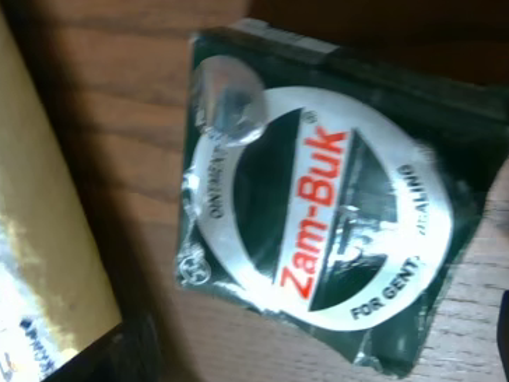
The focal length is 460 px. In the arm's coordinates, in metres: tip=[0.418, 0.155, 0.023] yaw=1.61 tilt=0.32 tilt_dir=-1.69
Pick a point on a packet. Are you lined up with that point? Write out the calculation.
Packet: at (347, 149)
Going straight down, the gripper lands at: (315, 334)
Offset right in the image ≈ 0.006 m
Offset up in the image ≈ 0.042 m
Image right, in the arm's axes = (cos(yaw), sin(yaw)) = (cos(1.61), sin(1.61)) = (-0.039, 0.999)
Image up, in the arm's axes = (-sin(yaw), cos(yaw)) = (-0.999, -0.039)
Move = offset right × image right + offset up × image up = 0.006 × (-0.039, 0.999) + 0.042 × (-0.999, -0.039) = (-0.042, 0.004) m
Goal = tip + move = (0.418, 0.155) + (-0.042, 0.004) = (0.376, 0.159) m
Distance to move = √((-0.042)² + 0.004²) = 0.042 m
Lined up (within 0.02 m)? 0.042 ≥ 0.02, so no
